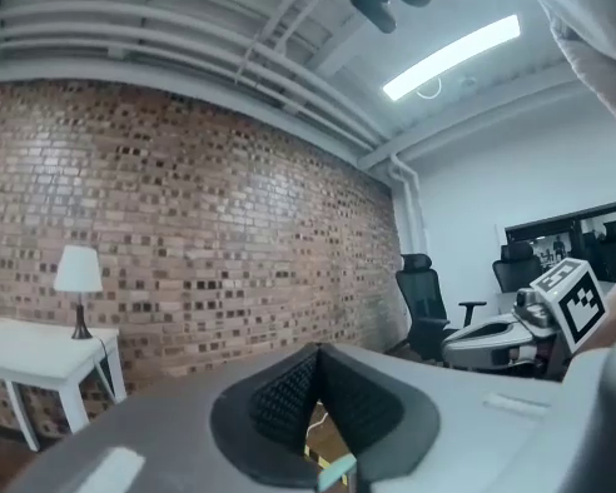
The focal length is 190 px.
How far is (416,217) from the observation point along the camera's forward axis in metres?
2.307

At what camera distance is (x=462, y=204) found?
76.22 inches

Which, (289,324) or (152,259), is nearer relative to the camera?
(152,259)

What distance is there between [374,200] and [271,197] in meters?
1.561

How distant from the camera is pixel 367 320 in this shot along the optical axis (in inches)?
73.57

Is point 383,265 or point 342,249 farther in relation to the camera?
point 383,265

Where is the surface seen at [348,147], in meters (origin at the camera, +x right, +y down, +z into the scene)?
(0.525, -1.313, 2.288)

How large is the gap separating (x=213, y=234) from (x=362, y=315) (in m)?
1.572

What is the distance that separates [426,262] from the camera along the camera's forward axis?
1.569m

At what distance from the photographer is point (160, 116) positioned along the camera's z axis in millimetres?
994

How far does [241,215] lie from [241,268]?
36.4 centimetres

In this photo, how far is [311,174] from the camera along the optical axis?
5.815ft

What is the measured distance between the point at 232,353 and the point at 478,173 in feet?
10.290

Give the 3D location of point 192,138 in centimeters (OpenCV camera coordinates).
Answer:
(-82.5, -77.0, 112.8)

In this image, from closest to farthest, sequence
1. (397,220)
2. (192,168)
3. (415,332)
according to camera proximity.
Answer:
(192,168) → (415,332) → (397,220)

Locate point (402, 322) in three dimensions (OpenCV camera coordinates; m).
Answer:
(1.310, 1.056, 2.339)

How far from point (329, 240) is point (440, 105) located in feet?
7.291

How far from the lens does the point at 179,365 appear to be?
0.849m

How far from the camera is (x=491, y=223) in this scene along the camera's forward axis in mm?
1660

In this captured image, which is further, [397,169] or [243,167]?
[397,169]

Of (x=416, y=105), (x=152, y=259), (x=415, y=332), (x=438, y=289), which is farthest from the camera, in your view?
(x=416, y=105)

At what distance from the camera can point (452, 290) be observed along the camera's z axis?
1.961 meters

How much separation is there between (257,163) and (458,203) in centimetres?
237.8
